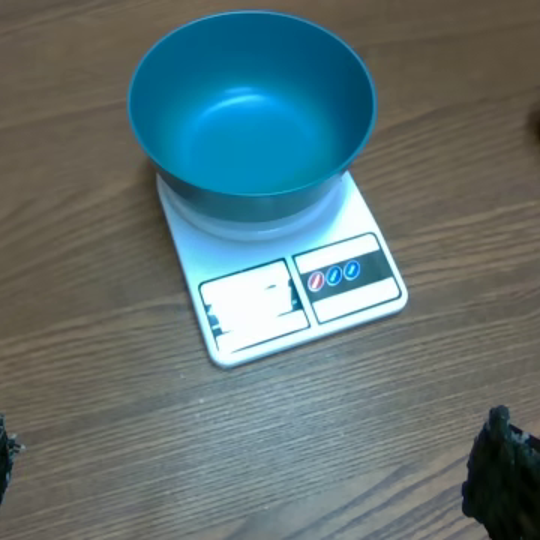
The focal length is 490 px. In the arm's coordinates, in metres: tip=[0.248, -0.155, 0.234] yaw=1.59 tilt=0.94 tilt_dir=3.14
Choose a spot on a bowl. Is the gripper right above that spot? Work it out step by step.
Bowl: pixel (249, 111)
Spot straight below the gripper: (234, 501)
Gap right in the image ~ 0.007 m
Gap up in the image ~ 0.286 m
Image right, in the arm's axes = (cos(yaw), sin(yaw)) = (cos(1.59), sin(1.59)) = (-0.019, 1.000)
Image up, in the arm's axes = (-sin(yaw), cos(yaw)) = (-1.000, -0.019)
Move = gap right * image right + gap up * image up = 0.007 * (-0.019, 1.000) + 0.286 * (-1.000, -0.019) = (-0.286, 0.002) m
New position = tip + move = (0.248, -0.155) + (-0.286, 0.002) = (-0.038, -0.153) m
Distance to move = sqrt((-0.286)**2 + 0.002**2) = 0.286 m
Lined up (within 0.02 m)? 0.286 >= 0.02, so no
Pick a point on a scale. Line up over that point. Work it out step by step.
Scale: pixel (284, 293)
Spot straight below the gripper: (234, 501)
Gap right in the image ~ 0.034 m
Gap up in the image ~ 0.136 m
Image right, in the arm's axes = (cos(yaw), sin(yaw)) = (cos(1.59), sin(1.59)) = (-0.019, 1.000)
Image up, in the arm's axes = (-sin(yaw), cos(yaw)) = (-1.000, -0.019)
Move = gap right * image right + gap up * image up = 0.034 * (-0.019, 1.000) + 0.136 * (-1.000, -0.019) = (-0.137, 0.031) m
New position = tip + move = (0.248, -0.155) + (-0.137, 0.031) = (0.111, -0.124) m
Distance to move = sqrt((-0.137)**2 + 0.031**2) = 0.140 m
Lined up to begin with (within 0.02 m)? 0.140 >= 0.02, so no
